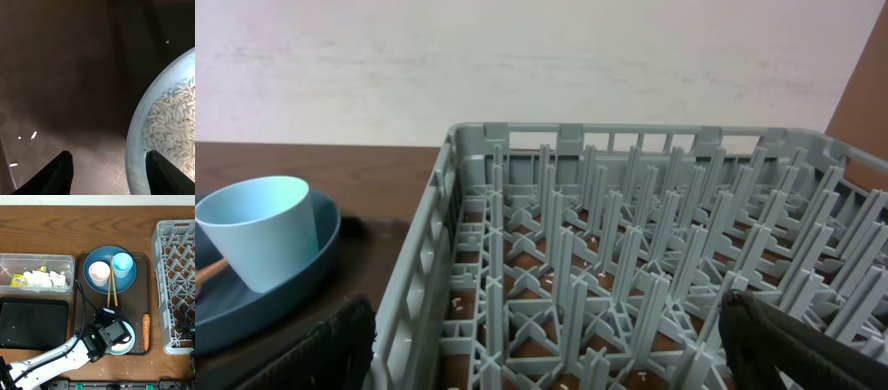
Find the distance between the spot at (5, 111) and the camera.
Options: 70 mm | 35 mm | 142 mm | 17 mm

142 mm

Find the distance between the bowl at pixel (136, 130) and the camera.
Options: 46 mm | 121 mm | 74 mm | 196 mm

121 mm

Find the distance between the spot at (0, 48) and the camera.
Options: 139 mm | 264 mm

139 mm

